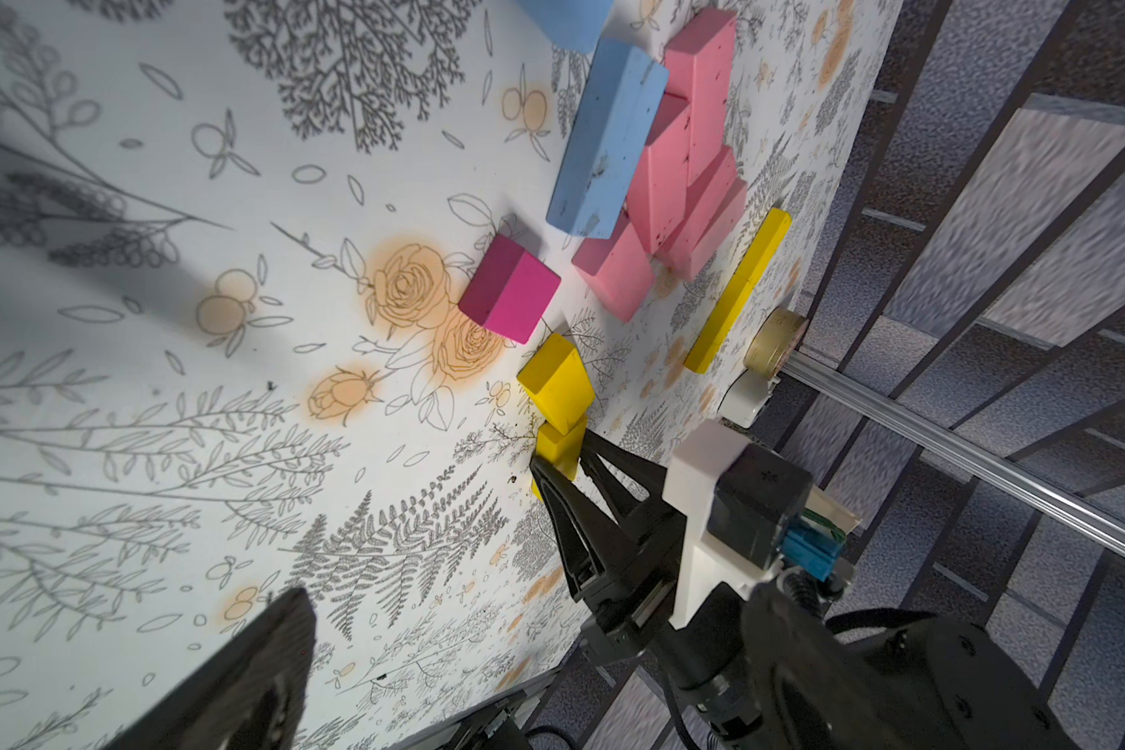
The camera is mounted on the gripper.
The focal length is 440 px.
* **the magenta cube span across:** 3.1 cm.
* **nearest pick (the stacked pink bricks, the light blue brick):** The light blue brick.
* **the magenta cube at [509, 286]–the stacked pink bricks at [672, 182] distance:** 10.4 cm.
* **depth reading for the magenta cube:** 15.4 cm.
